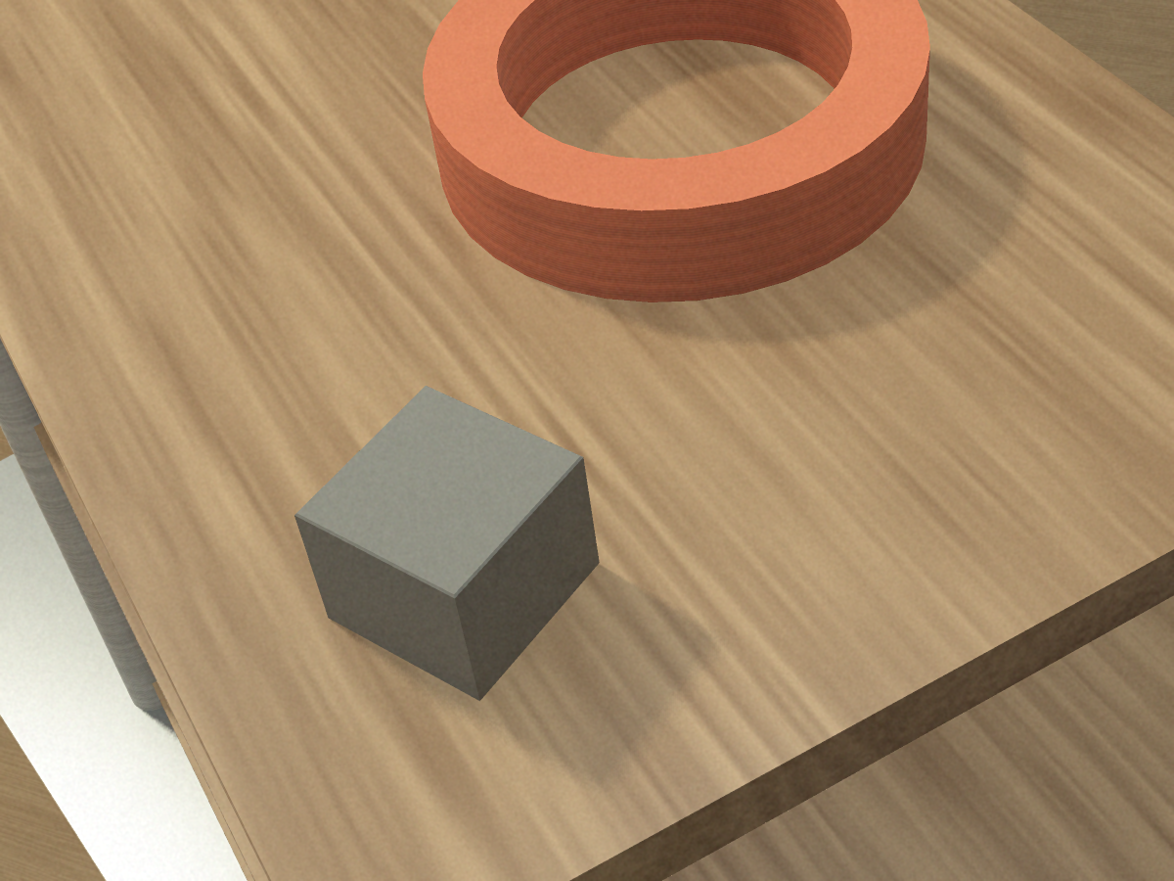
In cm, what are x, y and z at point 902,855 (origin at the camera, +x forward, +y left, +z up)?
(42.9, -7.4, -9.7)

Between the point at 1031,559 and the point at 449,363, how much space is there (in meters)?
0.121

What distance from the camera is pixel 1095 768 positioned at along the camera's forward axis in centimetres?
44.0

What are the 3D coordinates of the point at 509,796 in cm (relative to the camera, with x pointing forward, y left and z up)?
(29.5, 1.3, -5.7)

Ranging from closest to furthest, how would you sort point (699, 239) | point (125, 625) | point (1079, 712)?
point (699, 239)
point (1079, 712)
point (125, 625)

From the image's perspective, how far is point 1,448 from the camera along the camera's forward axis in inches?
82.33

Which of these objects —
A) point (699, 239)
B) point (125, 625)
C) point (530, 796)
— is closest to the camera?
point (530, 796)

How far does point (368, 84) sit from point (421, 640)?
0.177 meters

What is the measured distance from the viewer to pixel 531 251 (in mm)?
375

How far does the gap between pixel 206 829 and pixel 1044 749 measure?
0.308 meters

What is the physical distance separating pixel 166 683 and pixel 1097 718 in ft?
0.785

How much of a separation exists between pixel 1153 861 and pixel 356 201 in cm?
23.6

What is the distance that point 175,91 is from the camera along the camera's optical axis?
0.442 meters

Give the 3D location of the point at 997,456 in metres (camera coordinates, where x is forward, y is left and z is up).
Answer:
(0.334, -0.075, -0.003)

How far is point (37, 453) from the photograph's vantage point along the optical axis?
0.567m

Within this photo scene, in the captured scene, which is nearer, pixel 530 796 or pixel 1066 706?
pixel 530 796

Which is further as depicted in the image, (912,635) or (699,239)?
(699,239)

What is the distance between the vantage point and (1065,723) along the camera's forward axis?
44.9cm

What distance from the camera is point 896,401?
0.346 metres

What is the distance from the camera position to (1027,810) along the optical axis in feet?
1.423

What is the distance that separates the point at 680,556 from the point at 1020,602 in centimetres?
5.9

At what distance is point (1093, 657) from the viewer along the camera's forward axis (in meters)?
0.462

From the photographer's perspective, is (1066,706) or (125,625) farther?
(125,625)
